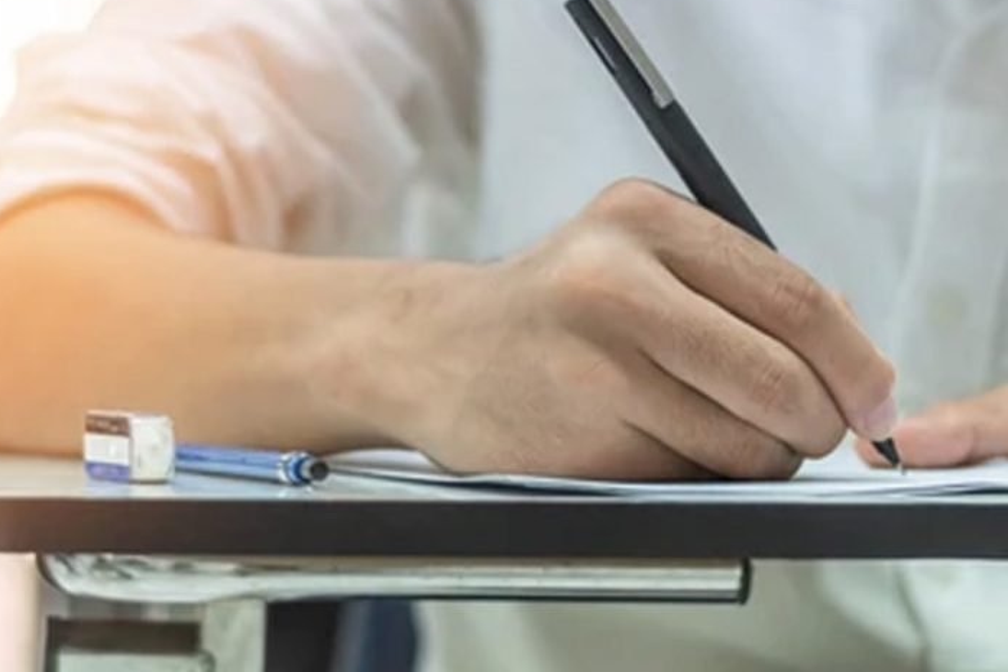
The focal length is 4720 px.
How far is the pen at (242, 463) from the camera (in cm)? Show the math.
Edges: (175, 460), (329, 471)
Physical span parallel to the image plane ≈ 3.4 cm
Span in the image = √((329 - 175)² + (471 - 460)²) = 154 px
Depth = focal length · physical span / span in the image = 4720 · 3.4 / 154 = 104.2 cm
